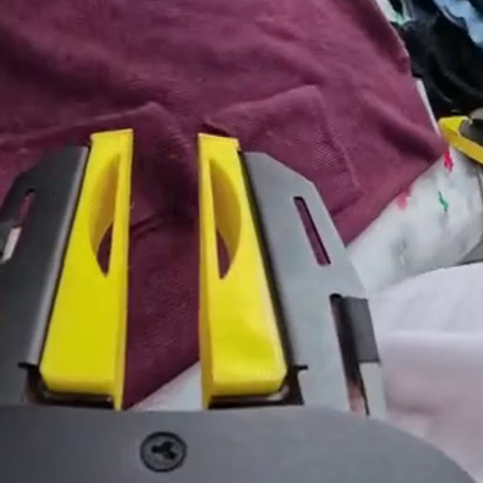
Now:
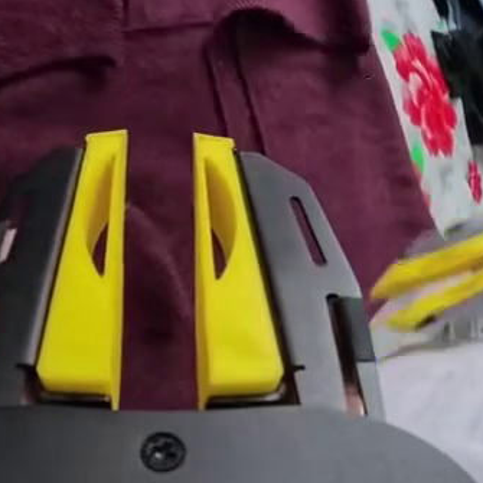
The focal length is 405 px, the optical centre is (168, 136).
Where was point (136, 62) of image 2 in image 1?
[145, 4]
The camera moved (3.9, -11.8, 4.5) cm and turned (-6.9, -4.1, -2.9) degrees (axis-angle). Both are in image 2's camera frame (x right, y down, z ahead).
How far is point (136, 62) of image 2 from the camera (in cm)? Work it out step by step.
Same point in image 1: (145, 4)
Lens distortion: small
With the camera's turn undone = (145, 4) rotated by (6.9, 4.1, 2.9) degrees = (182, -53)
Shift in y = -53 - 62 = -115 px
Pixels from centre = -53 - 136 = -189 px
Depth = (focal length · move down - pixels from centre · move ahead) / shift = (405 · (-11.8) - (-189) · 4.5) / (-115) = (-4779 - (-850.5)) / (-115) = -3928.5 / (-115) = 34.2 cm
